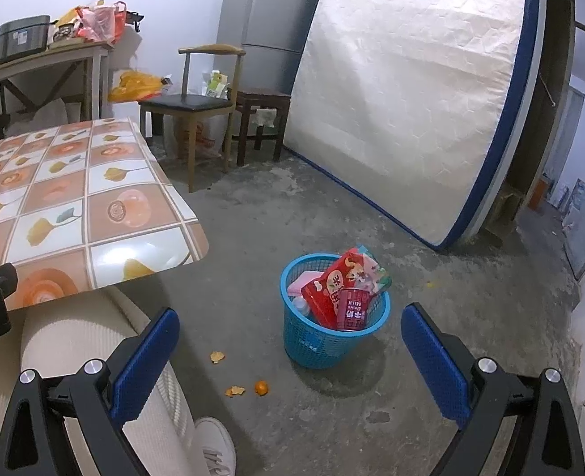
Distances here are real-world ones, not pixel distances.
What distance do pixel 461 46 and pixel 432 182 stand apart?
27.95 inches

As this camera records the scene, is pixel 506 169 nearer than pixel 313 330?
No

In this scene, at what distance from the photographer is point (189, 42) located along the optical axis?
1.794 metres

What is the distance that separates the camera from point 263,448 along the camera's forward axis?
454mm

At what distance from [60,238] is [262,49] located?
2009 millimetres

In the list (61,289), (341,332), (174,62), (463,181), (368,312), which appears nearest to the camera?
(61,289)

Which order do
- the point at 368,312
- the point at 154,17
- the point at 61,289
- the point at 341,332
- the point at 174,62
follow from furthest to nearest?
1. the point at 174,62
2. the point at 154,17
3. the point at 368,312
4. the point at 341,332
5. the point at 61,289

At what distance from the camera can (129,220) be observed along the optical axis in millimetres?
239

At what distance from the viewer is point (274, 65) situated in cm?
178.9

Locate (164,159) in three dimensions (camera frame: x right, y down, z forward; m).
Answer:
(-0.800, -0.490, 1.542)

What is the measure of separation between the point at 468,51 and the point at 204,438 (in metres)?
1.631

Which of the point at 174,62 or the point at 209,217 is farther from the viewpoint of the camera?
the point at 174,62

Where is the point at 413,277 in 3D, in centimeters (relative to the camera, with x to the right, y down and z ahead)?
(48.5, 15.9, 102.1)

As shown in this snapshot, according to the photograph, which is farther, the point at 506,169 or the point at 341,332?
the point at 506,169

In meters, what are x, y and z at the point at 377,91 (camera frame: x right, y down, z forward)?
(0.464, -0.791, 1.297)

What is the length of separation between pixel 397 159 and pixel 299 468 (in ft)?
4.379

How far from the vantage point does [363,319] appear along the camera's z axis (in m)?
0.535

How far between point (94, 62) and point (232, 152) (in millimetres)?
1106

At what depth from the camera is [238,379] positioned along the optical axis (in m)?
0.587

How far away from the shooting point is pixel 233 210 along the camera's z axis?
3.931 feet

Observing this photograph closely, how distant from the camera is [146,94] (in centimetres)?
164.9

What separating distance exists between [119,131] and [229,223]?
0.669 metres

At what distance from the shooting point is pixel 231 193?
4.340 feet
